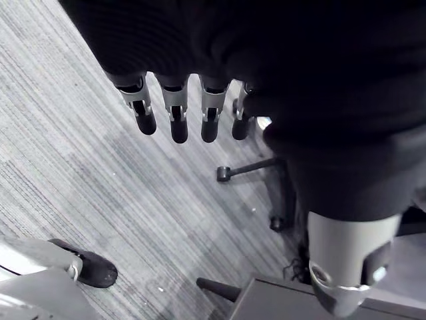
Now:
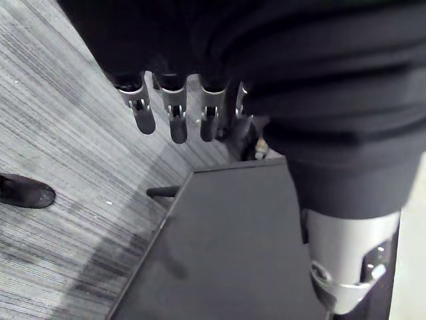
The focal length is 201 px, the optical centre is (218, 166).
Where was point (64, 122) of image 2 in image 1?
[140, 207]
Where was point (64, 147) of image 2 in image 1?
[136, 229]
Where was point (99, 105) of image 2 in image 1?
[171, 191]
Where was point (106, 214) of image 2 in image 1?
[155, 302]
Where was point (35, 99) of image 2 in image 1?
[125, 186]
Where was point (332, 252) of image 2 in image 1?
on the gripper
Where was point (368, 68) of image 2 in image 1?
on the gripper
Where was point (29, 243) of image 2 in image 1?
out of view
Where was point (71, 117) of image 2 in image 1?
[147, 202]
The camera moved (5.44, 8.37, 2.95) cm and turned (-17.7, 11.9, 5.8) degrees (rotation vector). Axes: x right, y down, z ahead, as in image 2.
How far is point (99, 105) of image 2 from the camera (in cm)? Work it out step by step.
Match in image 1: (171, 191)
Lens distortion: small
Without the rotation = (171, 191) rotated by (17.7, -11.9, -5.8) degrees = (123, 135)
Parallax in y = 135 - 105 = 30 px
Pixels from centre = 135 - 166 = -31 px
Depth = (focal length * move down - pixels from centre * move ahead) / parallax = (201 * 8.37 - (-31) * 2.95) / 30 = (1682.37 - (-91.45)) / 30 = 1773.82 / 30 = 59.1 cm
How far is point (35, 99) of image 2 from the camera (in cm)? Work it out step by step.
Match in image 1: (125, 186)
Lens distortion: small
Without the rotation = (125, 186) rotated by (17.7, -11.9, -5.8) degrees = (66, 135)
Parallax in y = 135 - 99 = 36 px
Pixels from centre = 135 - 166 = -31 px
Depth = (focal length * move down - pixels from centre * move ahead) / parallax = (201 * 8.37 - (-31) * 2.95) / 36 = (1682.37 - (-91.45)) / 36 = 1773.82 / 36 = 49.3 cm
